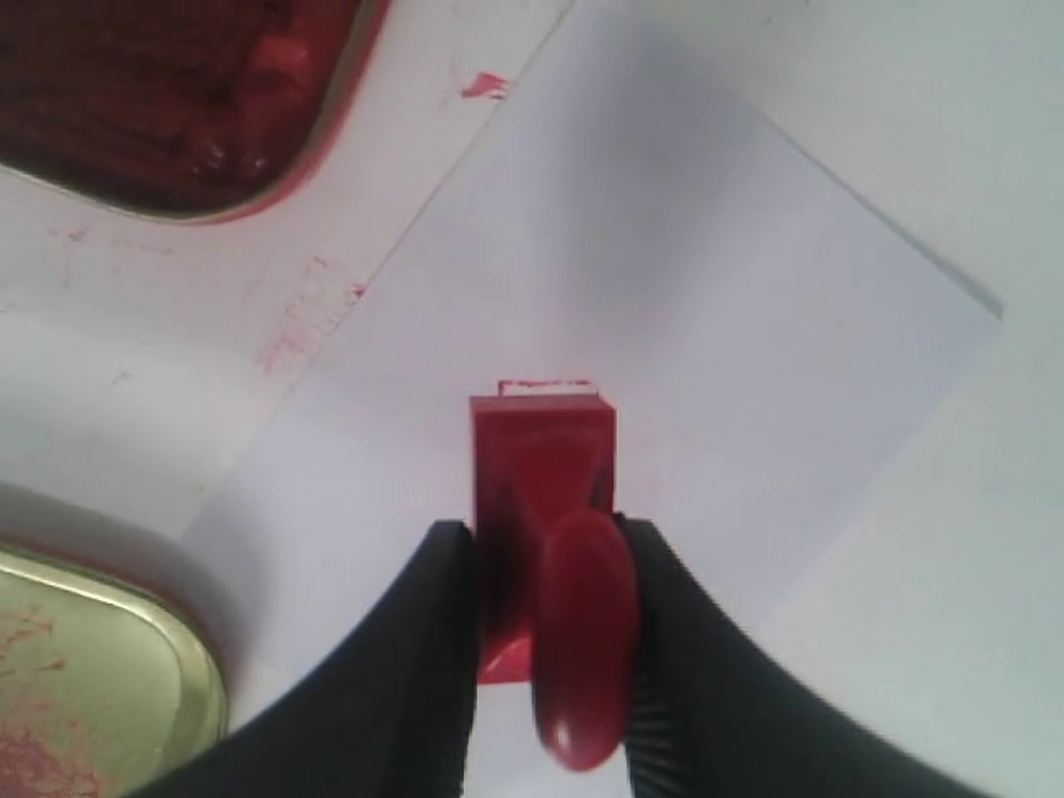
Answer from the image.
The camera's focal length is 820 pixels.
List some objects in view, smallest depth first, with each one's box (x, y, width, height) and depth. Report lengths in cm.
metal tray: [0, 0, 387, 223], 13.1 cm
red ink tray: [0, 0, 386, 221], 13.2 cm
metal tray: [0, 544, 226, 254], 15.8 cm
white paper sheet: [185, 0, 811, 796], 16.2 cm

